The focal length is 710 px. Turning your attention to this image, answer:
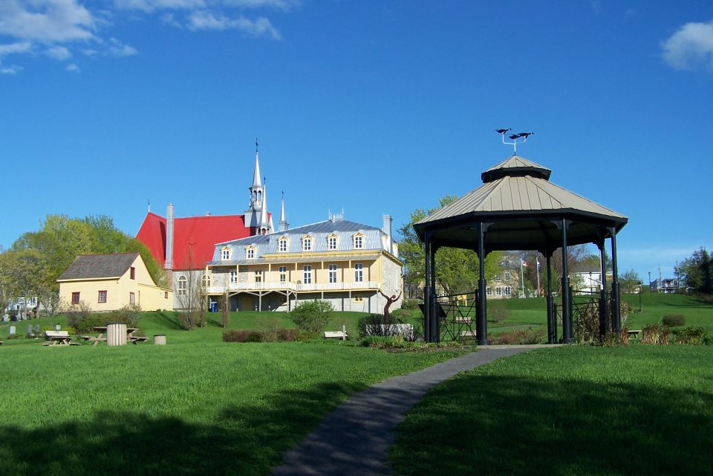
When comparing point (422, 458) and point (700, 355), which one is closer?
point (422, 458)

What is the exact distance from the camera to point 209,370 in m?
13.8

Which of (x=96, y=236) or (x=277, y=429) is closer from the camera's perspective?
(x=277, y=429)

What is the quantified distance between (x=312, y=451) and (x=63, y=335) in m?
21.7

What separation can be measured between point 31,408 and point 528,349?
10.6 meters

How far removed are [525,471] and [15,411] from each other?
7.29 m

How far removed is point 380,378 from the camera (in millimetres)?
12648

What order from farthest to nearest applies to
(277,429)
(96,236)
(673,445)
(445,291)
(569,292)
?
1. (96,236)
2. (445,291)
3. (569,292)
4. (277,429)
5. (673,445)

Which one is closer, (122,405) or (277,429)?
(277,429)

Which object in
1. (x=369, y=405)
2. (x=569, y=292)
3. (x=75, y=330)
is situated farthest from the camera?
(x=75, y=330)

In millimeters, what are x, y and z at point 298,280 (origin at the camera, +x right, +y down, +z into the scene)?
(-5525, 4047, 67250)

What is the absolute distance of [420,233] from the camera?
66.3 ft

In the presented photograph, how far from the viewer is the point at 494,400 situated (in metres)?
9.11

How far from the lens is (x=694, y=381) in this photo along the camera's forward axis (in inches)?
387

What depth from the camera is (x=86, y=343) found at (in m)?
28.0

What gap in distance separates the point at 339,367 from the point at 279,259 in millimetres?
54117

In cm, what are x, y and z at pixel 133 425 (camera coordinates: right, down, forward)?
(-277, 232, 880)

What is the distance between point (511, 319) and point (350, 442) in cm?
4698

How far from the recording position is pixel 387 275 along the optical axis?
67562mm

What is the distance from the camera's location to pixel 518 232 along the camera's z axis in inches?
893

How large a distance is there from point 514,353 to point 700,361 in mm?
4125

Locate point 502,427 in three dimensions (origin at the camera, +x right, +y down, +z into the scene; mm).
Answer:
(1603, 2076, 7793)

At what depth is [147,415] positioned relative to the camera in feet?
30.7
